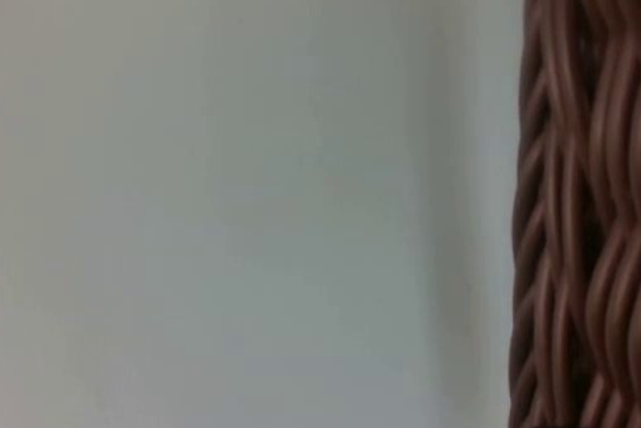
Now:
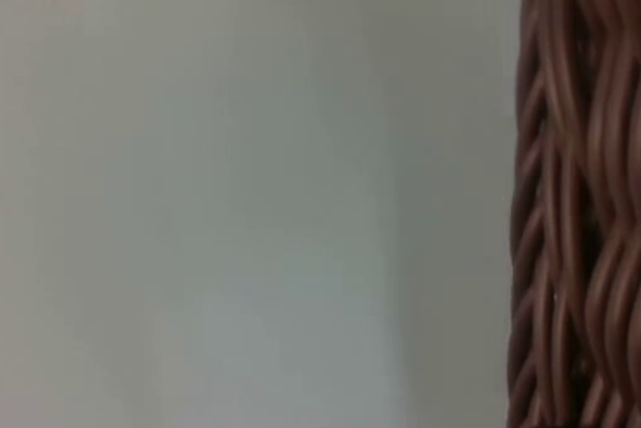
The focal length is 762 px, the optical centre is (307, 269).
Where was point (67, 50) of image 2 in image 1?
[133, 1]
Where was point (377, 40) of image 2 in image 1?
[389, 7]
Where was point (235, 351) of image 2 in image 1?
[257, 258]
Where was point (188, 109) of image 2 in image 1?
[227, 54]
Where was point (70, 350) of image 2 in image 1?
[123, 242]
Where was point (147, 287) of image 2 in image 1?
[187, 197]
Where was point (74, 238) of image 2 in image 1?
[130, 152]
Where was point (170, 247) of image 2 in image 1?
[207, 166]
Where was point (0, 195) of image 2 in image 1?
[75, 112]
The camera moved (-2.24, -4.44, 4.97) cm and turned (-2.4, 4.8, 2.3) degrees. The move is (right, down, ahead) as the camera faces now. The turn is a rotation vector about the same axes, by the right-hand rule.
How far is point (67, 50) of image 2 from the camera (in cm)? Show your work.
In image 1: (133, 1)
Lens distortion: small
With the camera's turn undone = (133, 1) rotated by (2.4, -4.8, -2.3) degrees = (49, -34)
Disparity in y = -34 − 50 = -84 px
Pixels from centre = -34 − 269 = -303 px
Depth = (focal length × move down − pixels from centre × move ahead) ÷ disparity = (762 × (-4.44) − (-303) × 4.97) ÷ (-84) = (-3383.28 − (-1505.91)) ÷ (-84) = -1877.37 ÷ (-84) = 22.3 cm
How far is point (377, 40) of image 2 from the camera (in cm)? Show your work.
In image 1: (389, 7)
Lens distortion: small
With the camera's turn undone = (389, 7) rotated by (2.4, -4.8, -2.3) degrees = (314, -30)
Disparity in y = -30 − 40 = -70 px
Pixels from centre = -30 − 269 = -299 px
Depth = (focal length × move down − pixels from centre × move ahead) ÷ disparity = (762 × (-4.44) − (-299) × 4.97) ÷ (-70) = (-3383.28 − (-1486.03)) ÷ (-70) = -1897.25 ÷ (-70) = 27.1 cm
